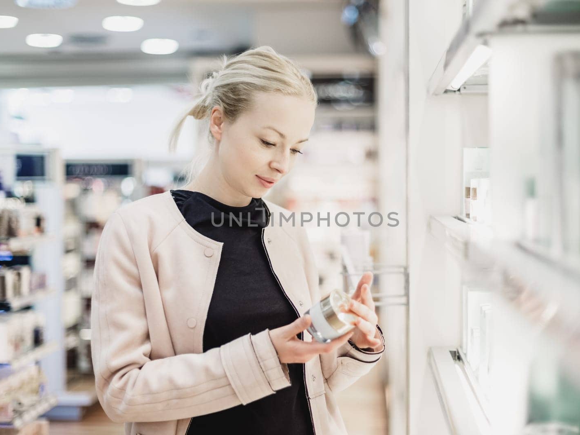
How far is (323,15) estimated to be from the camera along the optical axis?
5.56 meters

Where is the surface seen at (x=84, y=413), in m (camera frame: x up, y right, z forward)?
(-1.44, -1.51, 4.21)

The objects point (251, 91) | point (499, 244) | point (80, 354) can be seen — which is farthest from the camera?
point (80, 354)

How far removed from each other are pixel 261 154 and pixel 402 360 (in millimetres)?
1328

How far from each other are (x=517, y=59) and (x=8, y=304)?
328 centimetres

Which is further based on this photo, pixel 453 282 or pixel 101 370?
pixel 453 282

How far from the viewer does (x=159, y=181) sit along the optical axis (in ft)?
33.4

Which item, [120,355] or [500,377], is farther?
[120,355]

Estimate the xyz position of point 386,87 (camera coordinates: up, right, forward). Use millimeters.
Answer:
(855, 633, 3706)

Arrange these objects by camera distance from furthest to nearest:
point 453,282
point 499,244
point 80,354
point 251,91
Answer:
point 80,354 > point 453,282 > point 251,91 > point 499,244

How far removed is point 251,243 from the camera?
1321 millimetres

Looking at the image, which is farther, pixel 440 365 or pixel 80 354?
pixel 80 354

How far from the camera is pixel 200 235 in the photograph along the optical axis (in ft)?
4.13

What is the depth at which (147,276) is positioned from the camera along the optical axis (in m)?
1.16

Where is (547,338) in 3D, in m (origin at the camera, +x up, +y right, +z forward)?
(-0.10, 0.22, 0.47)

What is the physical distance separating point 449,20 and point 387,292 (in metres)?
2.19

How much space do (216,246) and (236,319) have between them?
0.54 feet

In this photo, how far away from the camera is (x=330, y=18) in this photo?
564 centimetres

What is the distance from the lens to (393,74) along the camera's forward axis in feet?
8.96

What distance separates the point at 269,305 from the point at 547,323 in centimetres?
87

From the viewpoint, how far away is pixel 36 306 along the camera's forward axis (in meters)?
4.14

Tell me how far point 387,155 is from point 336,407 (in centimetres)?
252

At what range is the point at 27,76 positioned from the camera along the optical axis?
756 cm
